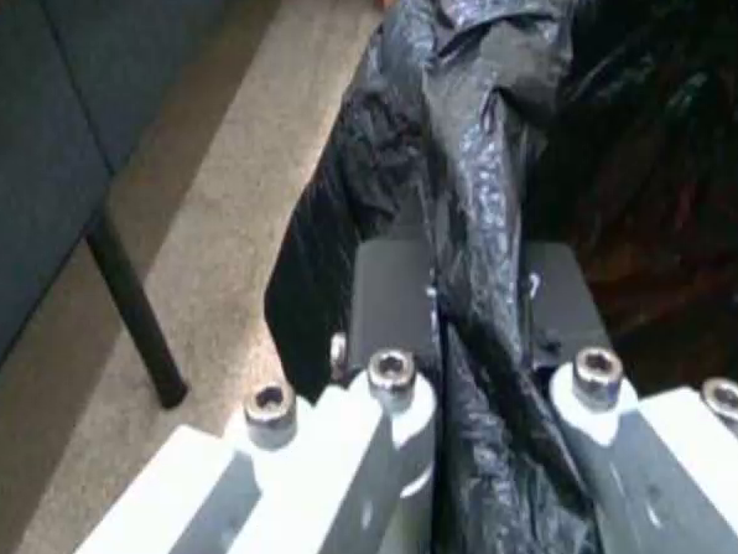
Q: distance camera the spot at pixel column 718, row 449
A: 8.1 cm
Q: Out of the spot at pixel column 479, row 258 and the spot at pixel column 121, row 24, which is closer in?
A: the spot at pixel column 479, row 258
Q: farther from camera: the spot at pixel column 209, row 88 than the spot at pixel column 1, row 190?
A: yes
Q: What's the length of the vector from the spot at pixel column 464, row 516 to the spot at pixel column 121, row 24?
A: 46.3 cm
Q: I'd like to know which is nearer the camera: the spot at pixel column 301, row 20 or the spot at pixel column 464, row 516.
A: the spot at pixel column 464, row 516
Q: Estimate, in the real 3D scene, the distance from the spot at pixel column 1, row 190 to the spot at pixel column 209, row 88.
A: 62.2 cm
